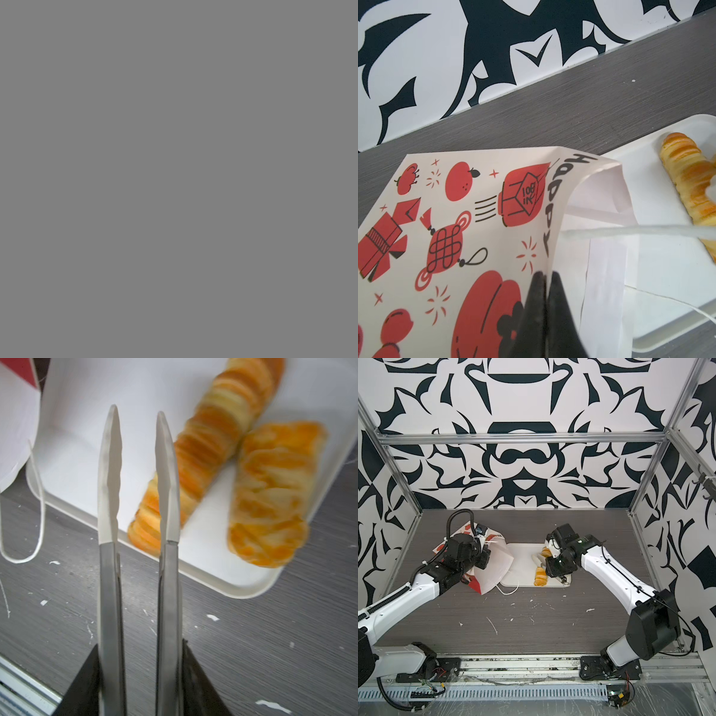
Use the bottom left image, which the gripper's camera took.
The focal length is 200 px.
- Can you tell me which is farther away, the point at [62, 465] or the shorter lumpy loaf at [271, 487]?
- the point at [62, 465]
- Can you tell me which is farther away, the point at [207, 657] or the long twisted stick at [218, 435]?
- the point at [207, 657]
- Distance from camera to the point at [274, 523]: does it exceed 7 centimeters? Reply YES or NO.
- YES
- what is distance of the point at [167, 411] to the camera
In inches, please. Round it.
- ~8 inches
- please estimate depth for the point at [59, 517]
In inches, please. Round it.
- ~9 inches
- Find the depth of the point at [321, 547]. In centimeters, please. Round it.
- ~22 centimeters
